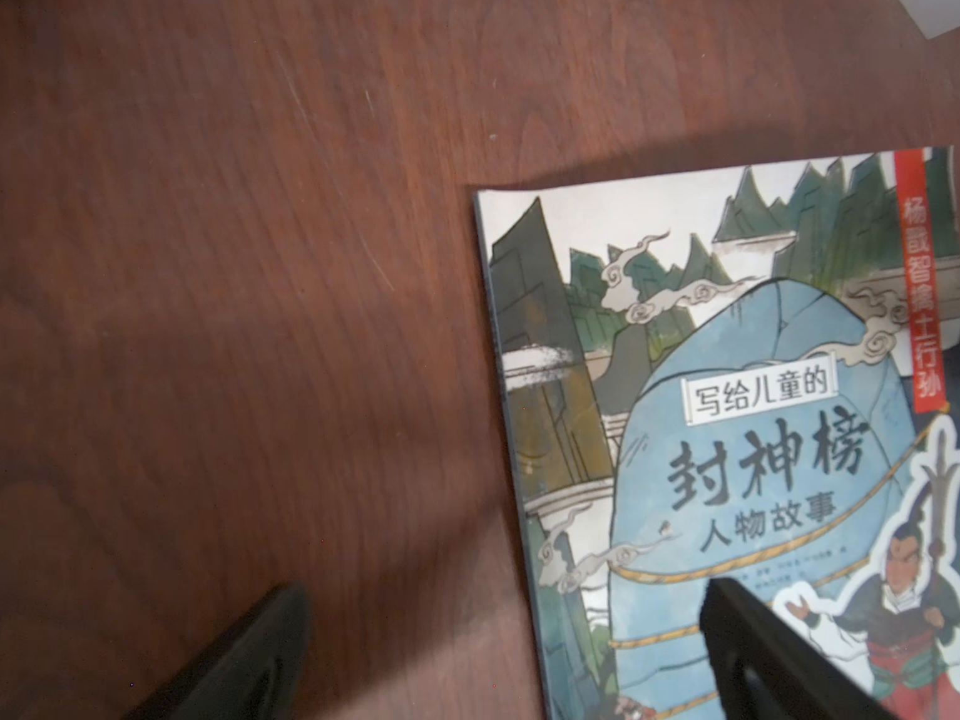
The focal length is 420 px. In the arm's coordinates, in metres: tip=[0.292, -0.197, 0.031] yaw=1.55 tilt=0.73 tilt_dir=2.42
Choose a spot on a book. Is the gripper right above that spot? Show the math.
Book: at (730, 359)
Going straight down, the gripper lands at: (464, 546)
Error right in the picture ≈ 0.092 m
Error up in the picture ≈ 0.051 m
Picture right, in the arm's axes = (cos(yaw), sin(yaw)) = (cos(1.55), sin(1.55)) = (0.021, 1.000)
Picture up, in the arm's axes = (-sin(yaw), cos(yaw)) = (-1.000, 0.021)
Move = error right · picture right + error up · picture up = 0.092 · (0.021, 1.000) + 0.051 · (-1.000, 0.021) = (-0.049, 0.093) m
New position = tip + move = (0.292, -0.197) + (-0.049, 0.093) = (0.243, -0.104) m
Length of the move = √((-0.049)² + 0.093²) = 0.105 m
Lined up (within 0.02 m)? 0.105 ≥ 0.02, so no
